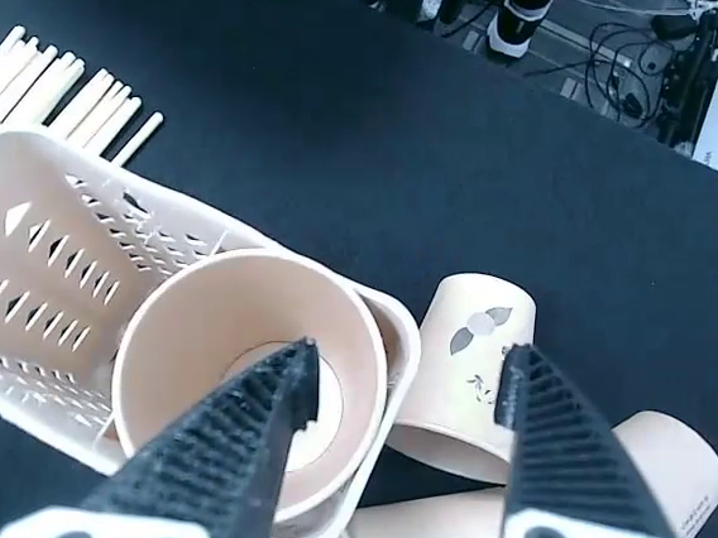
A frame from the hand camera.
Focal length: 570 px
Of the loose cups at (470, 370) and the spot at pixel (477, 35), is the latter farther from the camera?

yep

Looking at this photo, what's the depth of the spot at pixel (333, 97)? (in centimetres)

36.5 cm

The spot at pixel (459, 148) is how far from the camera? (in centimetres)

35.9 cm

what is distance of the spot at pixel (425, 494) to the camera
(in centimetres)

29.8 cm

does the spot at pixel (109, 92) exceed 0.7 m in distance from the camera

nope

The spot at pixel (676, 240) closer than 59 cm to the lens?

yep

